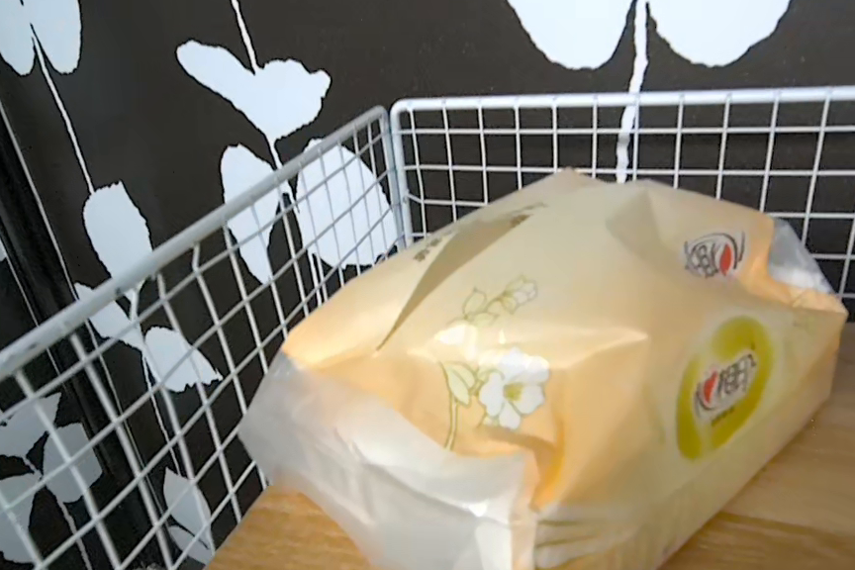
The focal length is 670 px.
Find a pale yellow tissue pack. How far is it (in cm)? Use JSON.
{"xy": [538, 391], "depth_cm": 11.7}
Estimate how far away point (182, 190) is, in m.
0.48
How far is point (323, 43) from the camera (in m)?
0.36
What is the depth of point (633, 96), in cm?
28.1
